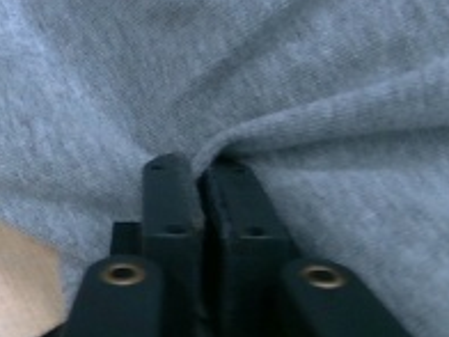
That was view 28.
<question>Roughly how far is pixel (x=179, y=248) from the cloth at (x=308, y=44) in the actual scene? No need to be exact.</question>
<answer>5 centimeters</answer>
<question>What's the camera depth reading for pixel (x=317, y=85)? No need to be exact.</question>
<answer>11 centimeters</answer>
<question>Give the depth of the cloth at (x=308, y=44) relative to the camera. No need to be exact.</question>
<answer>11 centimeters</answer>
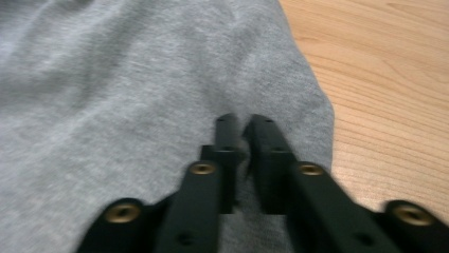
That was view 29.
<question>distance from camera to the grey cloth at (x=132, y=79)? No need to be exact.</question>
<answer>13 centimeters</answer>
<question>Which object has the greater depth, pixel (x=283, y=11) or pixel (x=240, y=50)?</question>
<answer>pixel (x=283, y=11)</answer>
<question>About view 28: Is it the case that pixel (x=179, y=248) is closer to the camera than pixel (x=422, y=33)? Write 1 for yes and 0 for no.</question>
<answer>1</answer>
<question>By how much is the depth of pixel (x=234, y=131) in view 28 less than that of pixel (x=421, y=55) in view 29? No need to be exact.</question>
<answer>5 centimeters</answer>
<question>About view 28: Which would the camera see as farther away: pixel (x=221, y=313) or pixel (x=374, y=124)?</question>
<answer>pixel (x=374, y=124)</answer>
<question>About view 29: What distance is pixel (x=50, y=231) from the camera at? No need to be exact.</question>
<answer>9 centimeters</answer>
